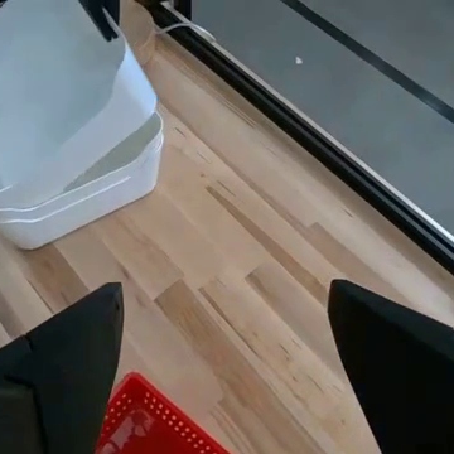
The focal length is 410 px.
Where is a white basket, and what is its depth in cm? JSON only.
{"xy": [87, 202], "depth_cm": 41.4}
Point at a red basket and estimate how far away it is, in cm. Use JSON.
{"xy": [149, 428], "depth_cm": 34.3}
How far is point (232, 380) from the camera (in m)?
0.398
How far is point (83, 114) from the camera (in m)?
0.437
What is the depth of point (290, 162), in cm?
52.0
